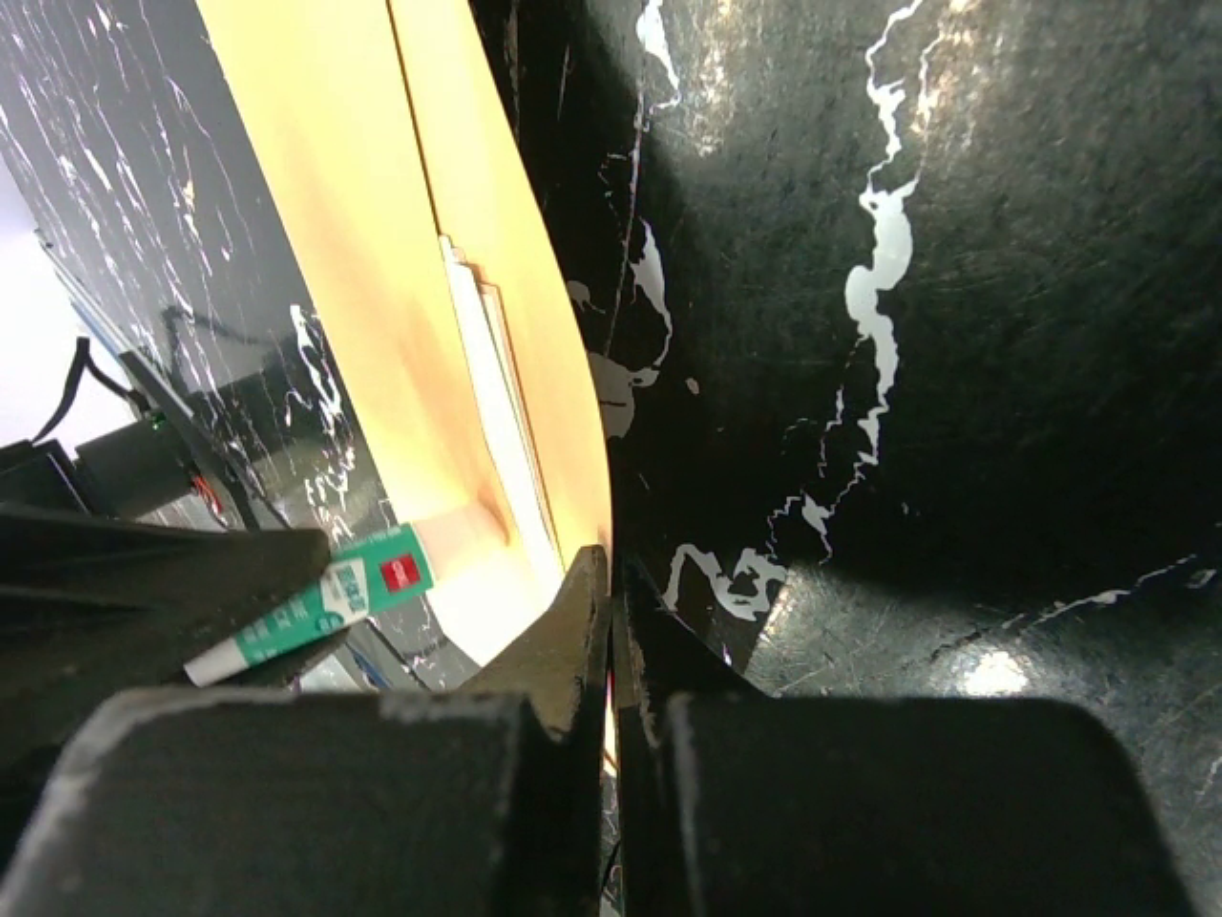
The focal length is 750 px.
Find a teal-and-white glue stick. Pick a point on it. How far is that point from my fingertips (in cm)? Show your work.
Where the fingertips would meet: pixel (609, 564), depth ≈ 14.9 cm
Teal-and-white glue stick: pixel (396, 564), depth ≈ 18.8 cm
Forward = object depth - fingertip depth = 18.8 - 14.9 = 3.9 cm
Right of the fingertips ≈ -5.4 cm
Down from the fingertips ≈ 0.5 cm
Total distance = sqrt(forward^2 + right^2 + down^2) = sqrt(3.9^2 + (-5.4)^2 + 0.5^2) = 6.7 cm
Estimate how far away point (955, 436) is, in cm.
9.1
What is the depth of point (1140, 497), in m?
0.079
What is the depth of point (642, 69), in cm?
10.0
